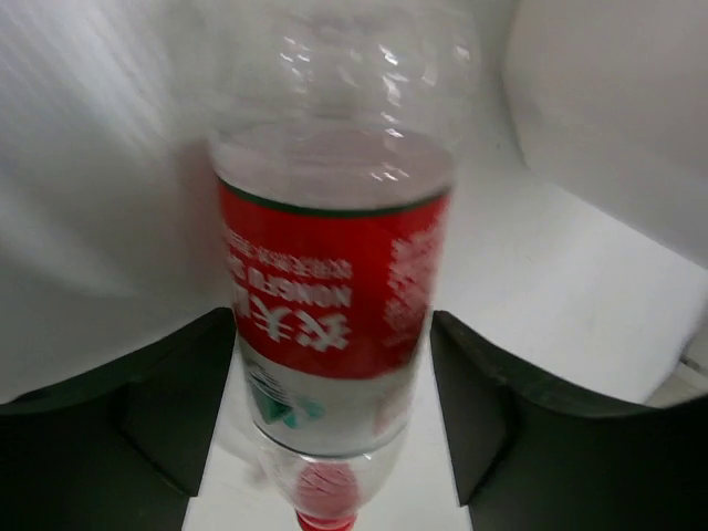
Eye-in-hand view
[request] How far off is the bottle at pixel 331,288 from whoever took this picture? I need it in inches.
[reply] around 4.0in
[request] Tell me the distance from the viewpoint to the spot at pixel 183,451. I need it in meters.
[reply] around 0.107m
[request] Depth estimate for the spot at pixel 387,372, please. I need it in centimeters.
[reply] around 12.4cm
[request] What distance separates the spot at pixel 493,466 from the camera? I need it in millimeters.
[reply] around 86mm
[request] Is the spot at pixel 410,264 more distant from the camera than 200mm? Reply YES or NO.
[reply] NO
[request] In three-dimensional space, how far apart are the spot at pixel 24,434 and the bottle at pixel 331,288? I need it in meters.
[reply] around 0.063m
